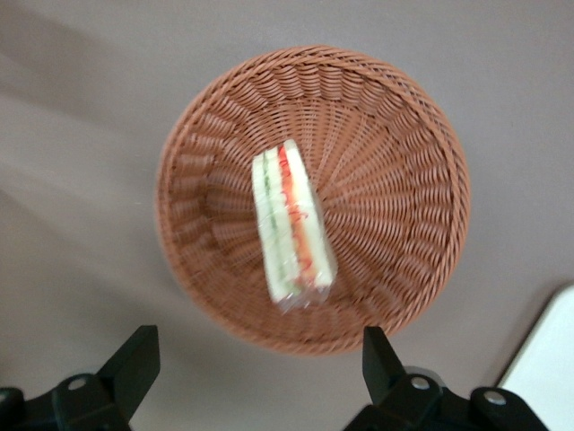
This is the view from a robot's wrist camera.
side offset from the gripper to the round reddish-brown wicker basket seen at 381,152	Right by 106 mm
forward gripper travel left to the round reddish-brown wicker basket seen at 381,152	202 mm
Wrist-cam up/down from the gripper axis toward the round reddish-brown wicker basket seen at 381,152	Up
